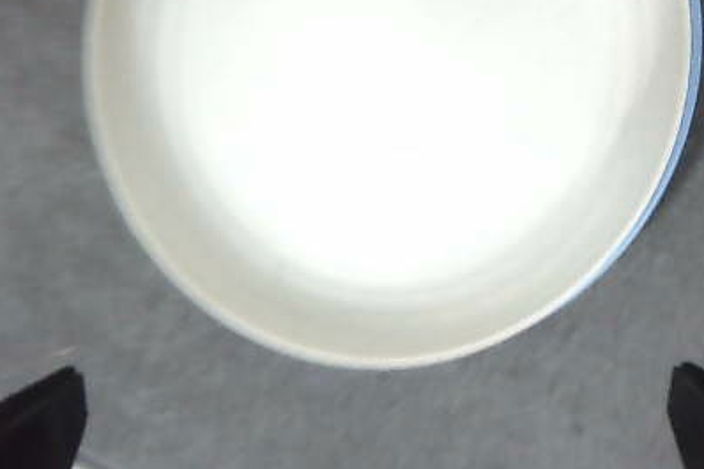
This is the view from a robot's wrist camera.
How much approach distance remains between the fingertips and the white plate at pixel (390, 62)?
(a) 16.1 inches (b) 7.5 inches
b
